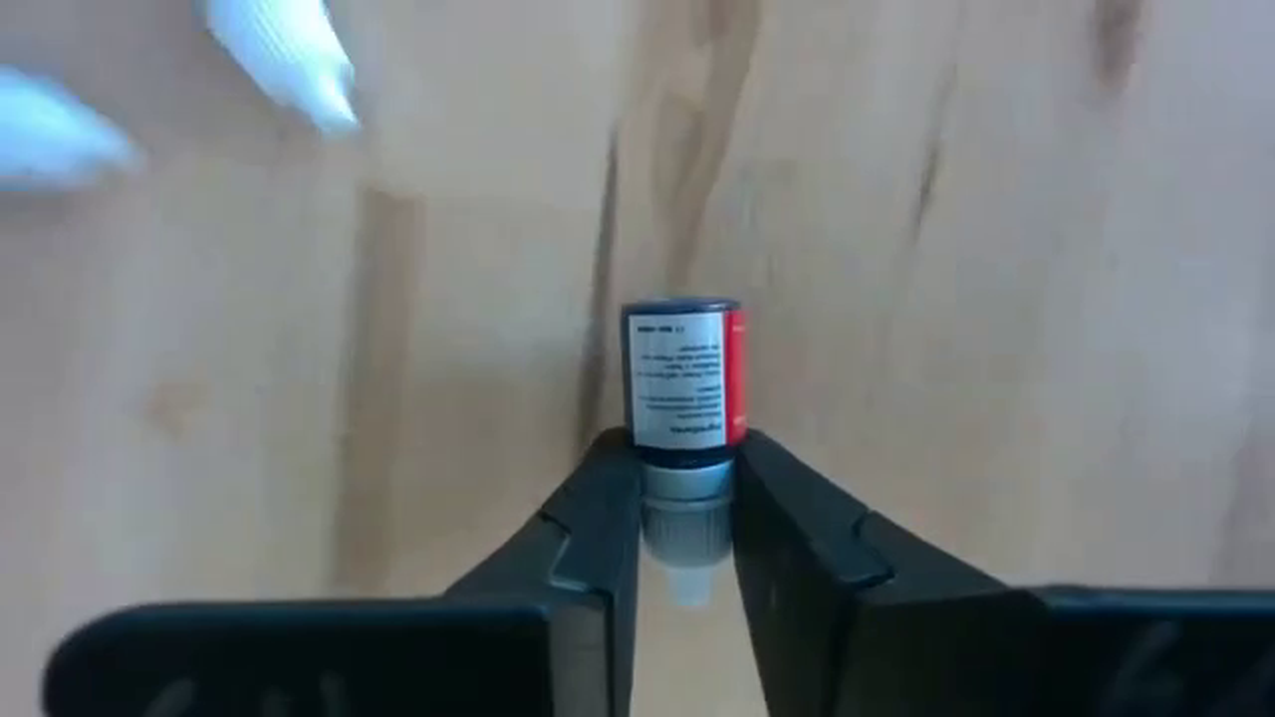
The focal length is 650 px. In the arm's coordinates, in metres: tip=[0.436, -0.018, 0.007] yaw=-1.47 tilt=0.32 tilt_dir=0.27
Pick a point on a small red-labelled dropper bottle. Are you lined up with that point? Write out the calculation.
Small red-labelled dropper bottle: at (684, 379)
Spot straight below the gripper: (696, 467)
Offset right in the picture ≈ -0.002 m
Offset up in the picture ≈ 0.015 m
Picture right, in the arm's axes = (cos(yaw), sin(yaw)) = (cos(-1.47), sin(-1.47)) = (0.101, -0.995)
Picture up, in the arm's axes = (-sin(yaw), cos(yaw)) = (0.995, 0.101)
Move = offset right × picture right + offset up × picture up = -0.002 × (0.101, -0.995) + 0.015 × (0.995, 0.101) = (0.015, 0.004) m
Target = tip + move = (0.436, -0.018) + (0.015, 0.004) = (0.451, -0.014) m
Length of the move = √(0.015² + 0.004²) = 0.016 m
Lined up (within 0.02 m)? 0.016 < 0.02, so yes
